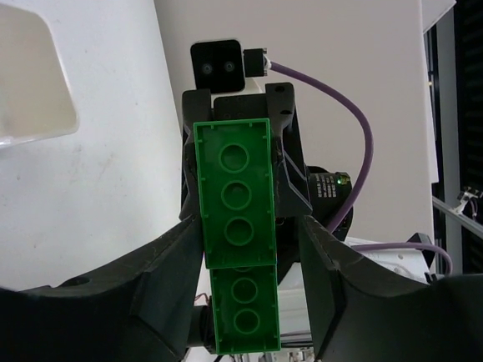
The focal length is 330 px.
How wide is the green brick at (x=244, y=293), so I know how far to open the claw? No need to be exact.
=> around 3 centimetres
